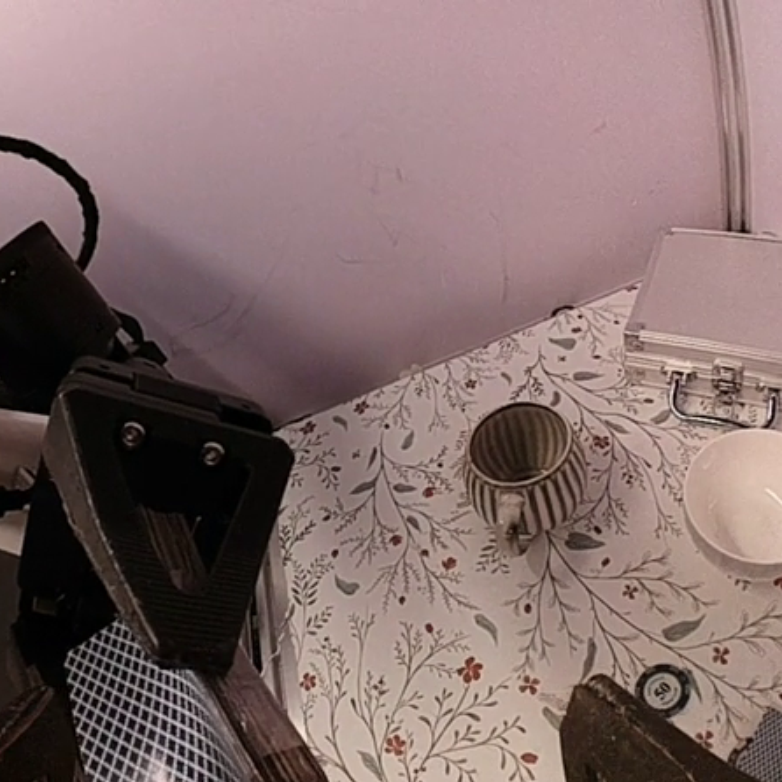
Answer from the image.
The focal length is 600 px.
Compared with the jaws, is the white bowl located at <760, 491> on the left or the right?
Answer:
Hmm, right.
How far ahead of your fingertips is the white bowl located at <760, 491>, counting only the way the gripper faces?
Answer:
240 mm or so.
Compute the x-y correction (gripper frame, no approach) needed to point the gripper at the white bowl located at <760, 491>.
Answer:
It's 340 mm right and 117 mm down in the gripper's frame.
